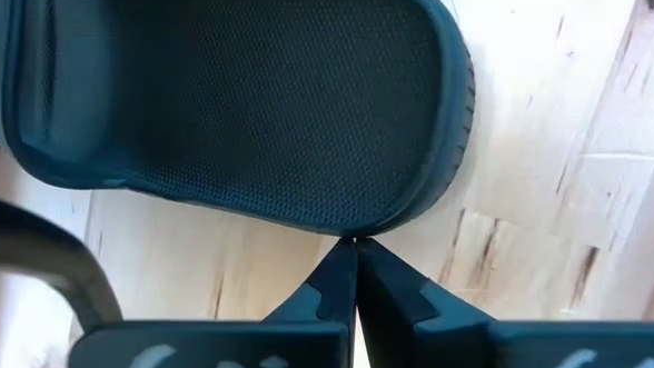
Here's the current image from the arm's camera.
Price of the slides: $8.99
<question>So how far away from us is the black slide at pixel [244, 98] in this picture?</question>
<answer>Around 12.9 cm.</answer>
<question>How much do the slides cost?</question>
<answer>$8.99</answer>
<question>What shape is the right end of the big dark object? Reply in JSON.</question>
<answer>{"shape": "rounded"}</answer>
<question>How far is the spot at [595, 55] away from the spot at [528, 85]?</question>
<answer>1.9 cm or so.</answer>
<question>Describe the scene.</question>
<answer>A dark, rounded object that looks like a slide sandal lies on a light wood-look surface. Dark gripper fingers reach in from the bottom edge, with their tips close to the object. A curved dark part shows at the lower left.</answer>
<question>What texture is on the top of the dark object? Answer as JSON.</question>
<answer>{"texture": "fine, bumpy grid-like texture"}</answer>
